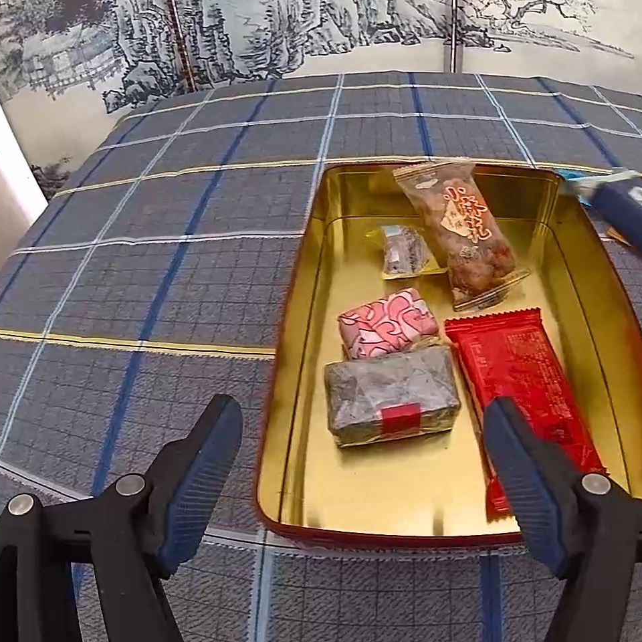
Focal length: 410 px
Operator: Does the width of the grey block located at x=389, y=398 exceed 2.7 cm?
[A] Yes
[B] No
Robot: [A]
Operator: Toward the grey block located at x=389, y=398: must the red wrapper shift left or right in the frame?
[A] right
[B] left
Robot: [B]
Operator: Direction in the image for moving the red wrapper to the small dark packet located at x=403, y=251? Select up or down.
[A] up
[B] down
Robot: [A]
